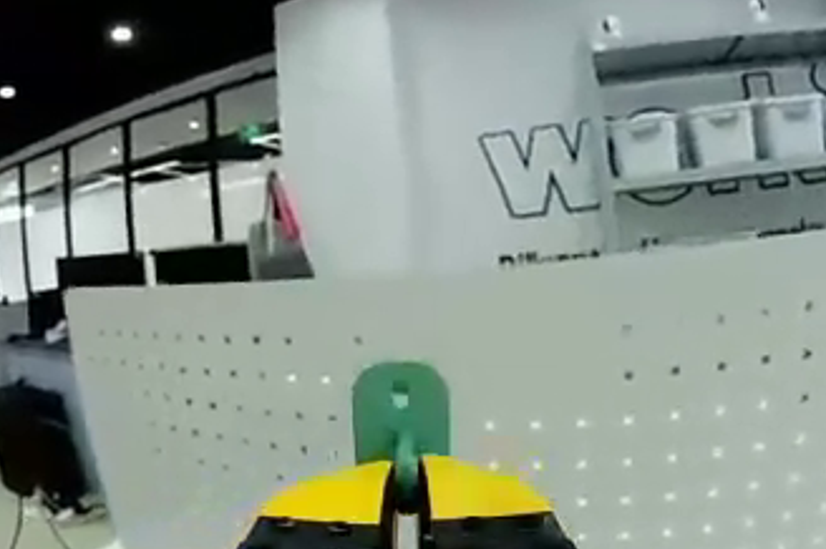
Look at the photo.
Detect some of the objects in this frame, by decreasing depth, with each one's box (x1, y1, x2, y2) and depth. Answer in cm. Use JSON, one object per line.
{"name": "black computer monitor", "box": [154, 244, 252, 285], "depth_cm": 346.4}
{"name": "black computer monitor", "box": [58, 252, 146, 290], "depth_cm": 260.9}
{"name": "white storage bin", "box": [609, 111, 680, 179], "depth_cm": 198.1}
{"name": "white storage bin", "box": [682, 101, 755, 169], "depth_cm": 185.4}
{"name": "white storage bin", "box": [755, 93, 826, 159], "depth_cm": 171.7}

